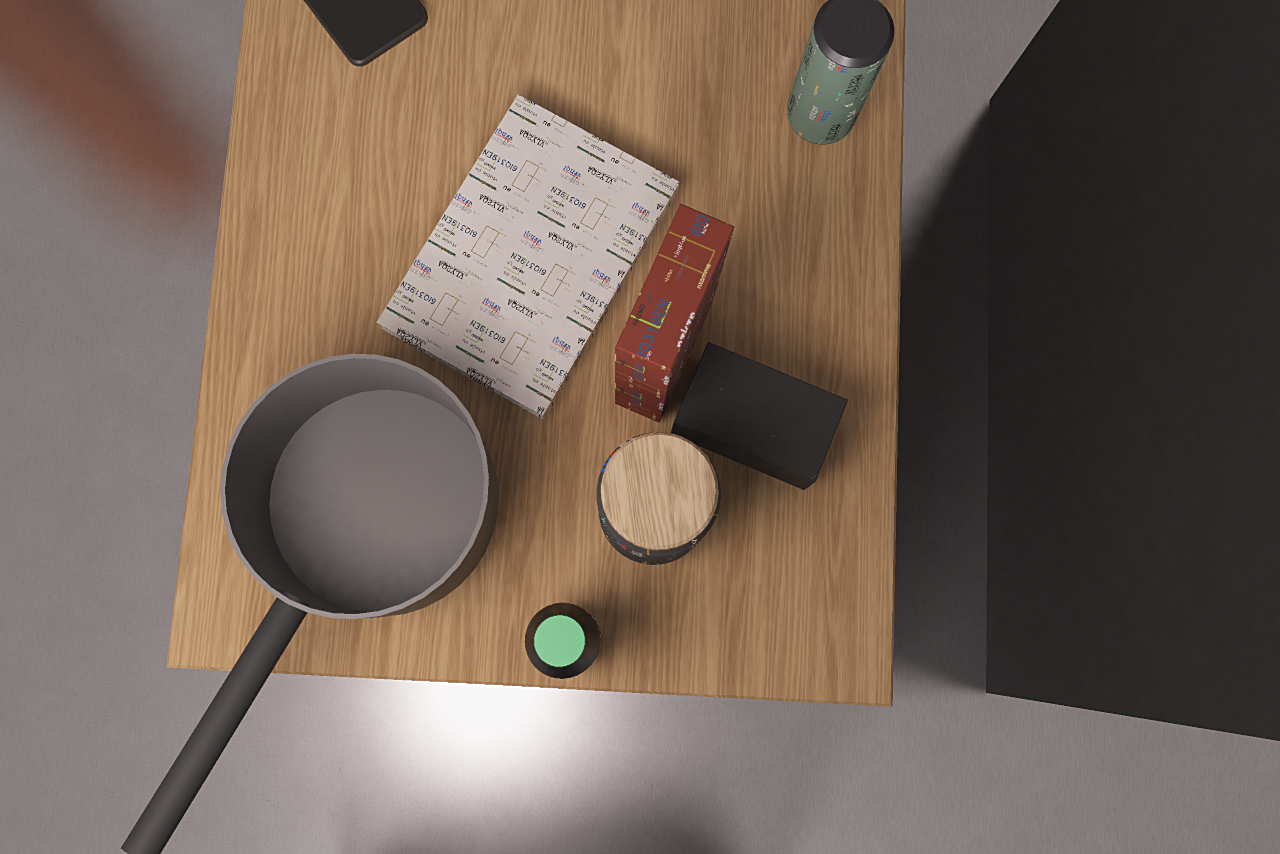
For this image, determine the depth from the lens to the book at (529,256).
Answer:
approximately 87.5 cm
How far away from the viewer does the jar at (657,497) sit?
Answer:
approximately 73.9 cm
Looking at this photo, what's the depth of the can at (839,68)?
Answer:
approximately 79.0 cm
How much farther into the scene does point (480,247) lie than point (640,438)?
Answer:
approximately 13.0 cm
